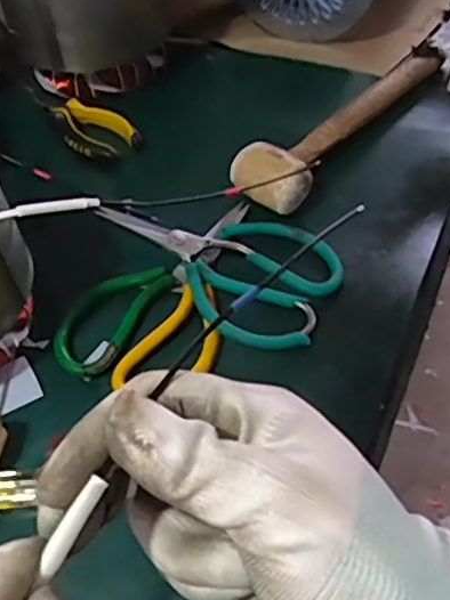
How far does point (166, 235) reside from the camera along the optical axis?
1.658 feet

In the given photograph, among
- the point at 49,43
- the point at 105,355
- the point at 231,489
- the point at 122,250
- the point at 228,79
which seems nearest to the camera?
the point at 231,489

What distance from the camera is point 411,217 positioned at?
0.538 metres

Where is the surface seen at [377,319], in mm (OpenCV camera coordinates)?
(106, 14, 475)

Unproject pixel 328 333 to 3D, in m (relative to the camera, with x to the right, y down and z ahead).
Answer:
(0.070, 0.023, 0.463)

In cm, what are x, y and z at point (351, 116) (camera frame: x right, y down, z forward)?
(10.8, -15.8, 58.6)

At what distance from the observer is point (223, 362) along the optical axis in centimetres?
45.6

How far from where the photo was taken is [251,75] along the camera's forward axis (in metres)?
0.712

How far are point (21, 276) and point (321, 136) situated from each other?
273mm

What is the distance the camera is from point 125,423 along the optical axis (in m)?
0.200

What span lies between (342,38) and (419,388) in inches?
30.83

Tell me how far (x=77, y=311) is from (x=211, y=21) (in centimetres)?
42.5

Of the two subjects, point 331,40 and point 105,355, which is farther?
point 331,40

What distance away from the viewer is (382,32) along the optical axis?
745 mm

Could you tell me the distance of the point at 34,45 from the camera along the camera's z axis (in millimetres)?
618

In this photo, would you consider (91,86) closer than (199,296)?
No

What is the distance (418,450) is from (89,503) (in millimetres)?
1138

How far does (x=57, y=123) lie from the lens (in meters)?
0.614

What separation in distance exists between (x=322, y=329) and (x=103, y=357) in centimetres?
14.8

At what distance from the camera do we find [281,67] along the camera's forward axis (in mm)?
704

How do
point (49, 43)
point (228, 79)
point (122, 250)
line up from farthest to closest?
point (228, 79), point (49, 43), point (122, 250)

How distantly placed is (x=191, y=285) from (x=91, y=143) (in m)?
0.188

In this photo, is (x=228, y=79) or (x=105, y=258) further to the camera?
(x=228, y=79)
